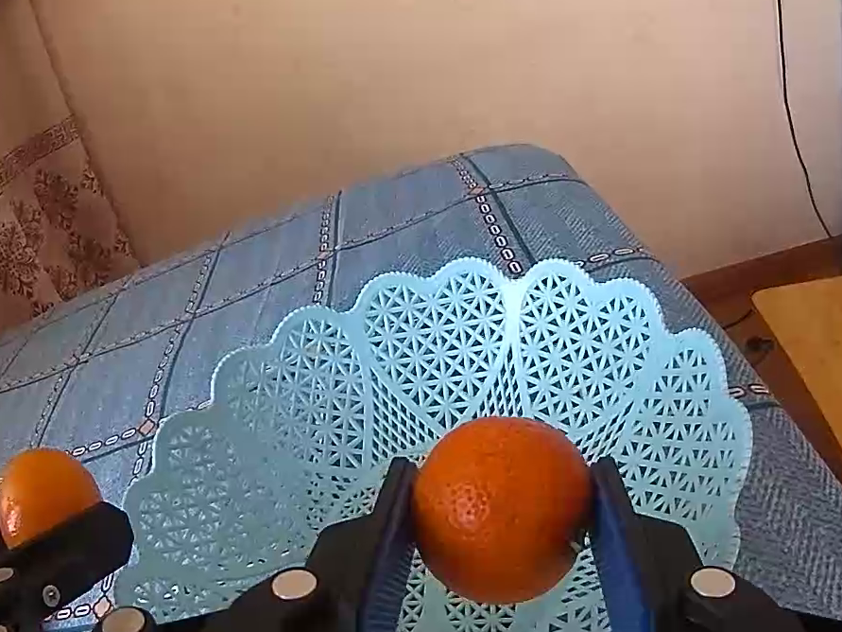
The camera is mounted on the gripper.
Question: Jaw opening for the mandarin at x=501, y=510? Use a full sentence.
Answer: The real width of the mandarin at x=501, y=510 is roughly 33 millimetres.

Question: Say the depth of the mandarin at x=501, y=510. Use a full sentence.
Answer: The range from the camera to the mandarin at x=501, y=510 is 99 millimetres.

Question: What depth does the camera see the basket at x=317, y=392 at? Use a full sentence.
Answer: The depth at the basket at x=317, y=392 is 254 millimetres.

